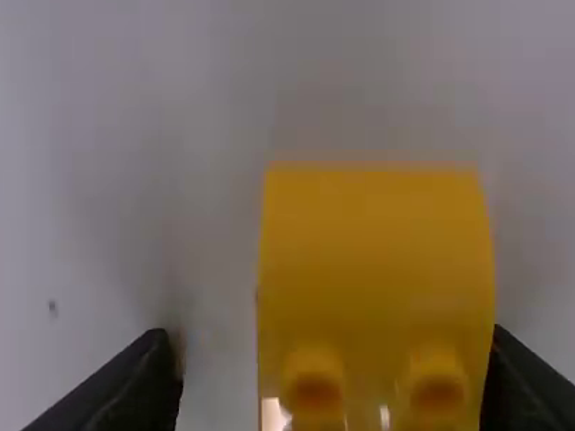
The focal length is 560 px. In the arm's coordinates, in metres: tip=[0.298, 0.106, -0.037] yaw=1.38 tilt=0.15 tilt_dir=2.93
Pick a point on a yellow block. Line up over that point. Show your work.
Yellow block: at (376, 250)
Where the gripper would land: (325, 358)
Offset right in the picture ~ 0.007 m
Offset up in the picture ~ 0.028 m
Picture right, in the arm's axes = (cos(yaw), sin(yaw)) = (cos(1.38), sin(1.38)) = (0.190, 0.982)
Picture up, in the arm's axes = (-sin(yaw), cos(yaw)) = (-0.982, 0.190)
Move = offset right * picture right + offset up * picture up = 0.007 * (0.190, 0.982) + 0.028 * (-0.982, 0.190) = (-0.026, 0.012) m
New position = tip + move = (0.298, 0.106) + (-0.026, 0.012) = (0.272, 0.118) m
Distance to move = sqrt((-0.026)**2 + 0.012**2) = 0.029 m
Lined up already (within 0.02 m)? 0.029 >= 0.02, so no
